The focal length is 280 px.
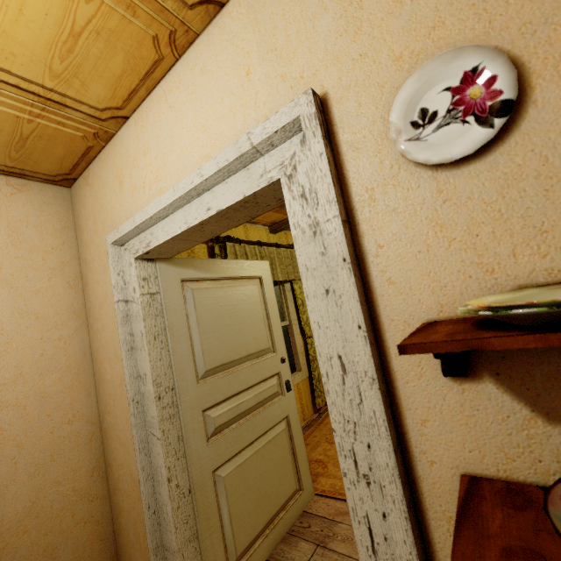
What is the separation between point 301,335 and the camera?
4.31 metres

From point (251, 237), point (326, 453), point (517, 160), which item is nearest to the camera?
point (517, 160)

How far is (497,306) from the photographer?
457 mm

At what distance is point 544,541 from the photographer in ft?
1.67

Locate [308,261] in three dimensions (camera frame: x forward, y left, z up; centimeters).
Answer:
(96, -9, 6)

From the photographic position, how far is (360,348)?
2.65 ft

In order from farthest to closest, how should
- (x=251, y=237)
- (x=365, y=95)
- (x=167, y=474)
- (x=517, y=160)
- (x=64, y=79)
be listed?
(x=251, y=237), (x=167, y=474), (x=64, y=79), (x=365, y=95), (x=517, y=160)

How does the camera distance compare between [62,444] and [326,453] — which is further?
[326,453]

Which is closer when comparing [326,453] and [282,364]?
[282,364]

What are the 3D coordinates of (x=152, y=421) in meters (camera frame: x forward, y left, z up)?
(1.60, 0.73, -0.80)

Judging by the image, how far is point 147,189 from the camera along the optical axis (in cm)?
156

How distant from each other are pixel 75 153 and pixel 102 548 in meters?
2.66

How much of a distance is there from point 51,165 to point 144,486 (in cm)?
214

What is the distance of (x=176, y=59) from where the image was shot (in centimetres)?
135

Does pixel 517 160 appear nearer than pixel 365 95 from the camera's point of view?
Yes

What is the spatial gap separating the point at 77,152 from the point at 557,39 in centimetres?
232

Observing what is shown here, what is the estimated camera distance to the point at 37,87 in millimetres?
1348

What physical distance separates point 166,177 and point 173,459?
61.0 inches

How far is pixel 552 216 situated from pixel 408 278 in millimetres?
318

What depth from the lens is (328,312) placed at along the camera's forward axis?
3.02 feet

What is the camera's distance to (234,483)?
5.98ft

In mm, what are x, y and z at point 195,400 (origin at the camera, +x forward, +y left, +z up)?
(1738, 524, -741)

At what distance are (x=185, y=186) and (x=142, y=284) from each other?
719 millimetres
